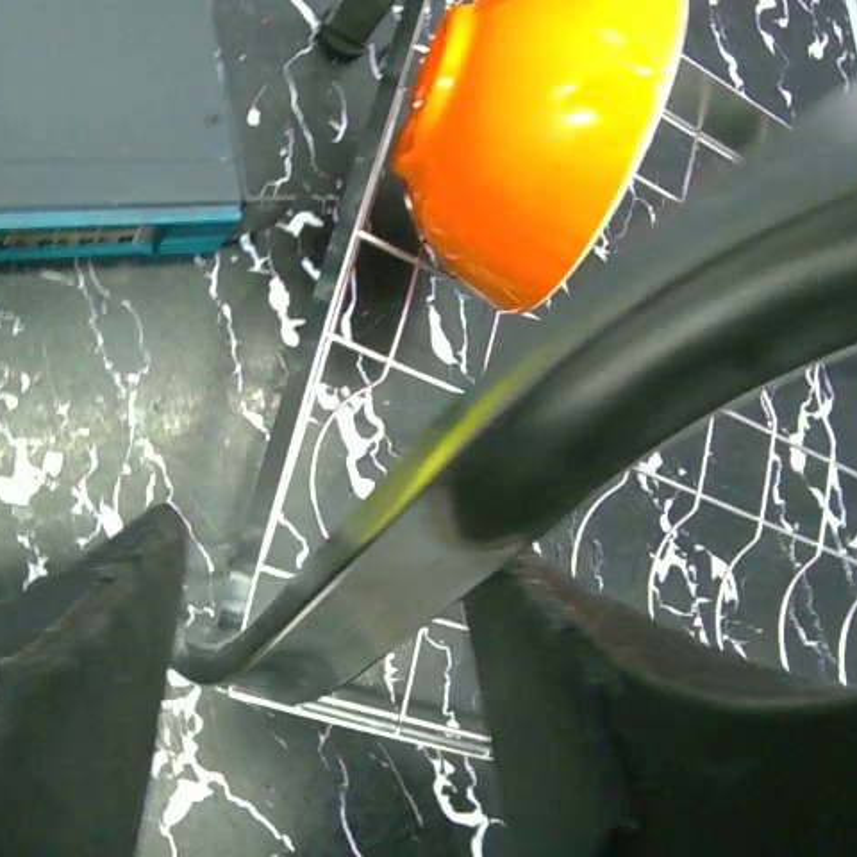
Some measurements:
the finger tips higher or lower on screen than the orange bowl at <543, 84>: lower
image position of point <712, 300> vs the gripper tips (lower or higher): higher
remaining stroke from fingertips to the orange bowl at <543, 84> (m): 0.124
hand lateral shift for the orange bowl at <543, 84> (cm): 5.9 right
